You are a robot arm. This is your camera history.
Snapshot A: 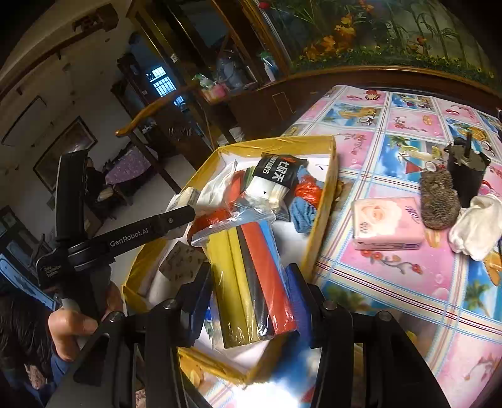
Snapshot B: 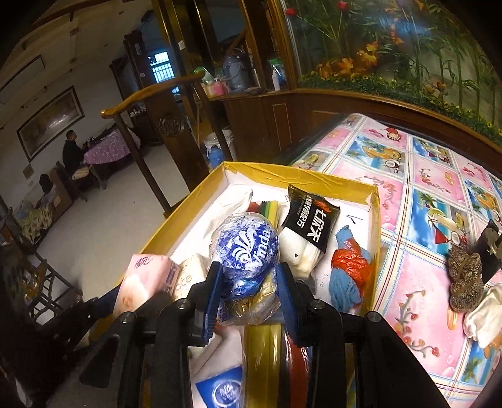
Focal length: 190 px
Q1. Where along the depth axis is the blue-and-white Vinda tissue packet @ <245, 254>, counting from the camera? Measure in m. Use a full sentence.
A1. The distance between the camera and the blue-and-white Vinda tissue packet @ <245, 254> comes out to 0.122 m.

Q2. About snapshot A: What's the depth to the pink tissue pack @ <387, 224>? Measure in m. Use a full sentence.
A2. From where the picture was taken, the pink tissue pack @ <387, 224> is about 0.149 m away.

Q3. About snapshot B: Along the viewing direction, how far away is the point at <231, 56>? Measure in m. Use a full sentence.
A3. The z-distance from the camera to the point at <231, 56> is 1.185 m.

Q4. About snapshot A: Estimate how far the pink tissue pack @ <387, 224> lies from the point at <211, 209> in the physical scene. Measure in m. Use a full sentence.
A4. As the crow flies, the point at <211, 209> to the pink tissue pack @ <387, 224> is 0.221 m.

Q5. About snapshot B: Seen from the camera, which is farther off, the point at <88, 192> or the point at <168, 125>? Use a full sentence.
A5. Of the point at <88, 192> and the point at <168, 125>, the one sitting further away is the point at <88, 192>.

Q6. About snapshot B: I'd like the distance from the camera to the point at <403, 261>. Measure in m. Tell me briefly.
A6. The depth of the point at <403, 261> is 0.167 m.

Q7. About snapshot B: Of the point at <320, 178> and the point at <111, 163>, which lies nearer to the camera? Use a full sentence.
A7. Looking at the point at <320, 178> and the point at <111, 163>, what sits nearer the lens is the point at <320, 178>.

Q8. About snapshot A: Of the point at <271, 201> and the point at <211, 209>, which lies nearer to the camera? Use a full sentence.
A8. Checking the point at <271, 201> against the point at <211, 209>, the one with less depth is the point at <271, 201>.

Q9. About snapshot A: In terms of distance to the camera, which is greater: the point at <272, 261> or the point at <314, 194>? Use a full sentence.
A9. Of the point at <272, 261> and the point at <314, 194>, the more remote from the camera is the point at <314, 194>.

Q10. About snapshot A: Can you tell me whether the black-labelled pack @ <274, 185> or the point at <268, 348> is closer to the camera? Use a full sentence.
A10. From the camera's viewpoint, the closer of the black-labelled pack @ <274, 185> and the point at <268, 348> is the point at <268, 348>.

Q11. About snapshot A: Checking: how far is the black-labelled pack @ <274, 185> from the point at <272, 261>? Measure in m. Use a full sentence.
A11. As the crow flies, the black-labelled pack @ <274, 185> to the point at <272, 261> is 0.136 m.

